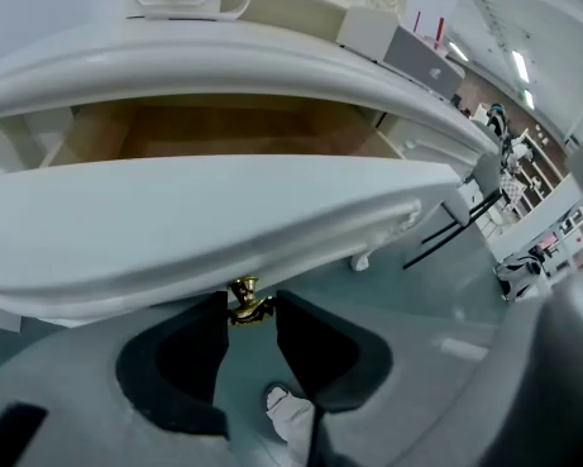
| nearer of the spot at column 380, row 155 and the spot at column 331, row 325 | The spot at column 331, row 325. |
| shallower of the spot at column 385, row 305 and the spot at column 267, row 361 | The spot at column 267, row 361. |
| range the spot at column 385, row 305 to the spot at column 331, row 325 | 1049 millimetres. |
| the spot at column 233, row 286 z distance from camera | 101 millimetres. |
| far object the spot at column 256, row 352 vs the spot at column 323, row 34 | The spot at column 256, row 352. |
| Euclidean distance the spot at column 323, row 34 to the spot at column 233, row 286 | 513 millimetres. |
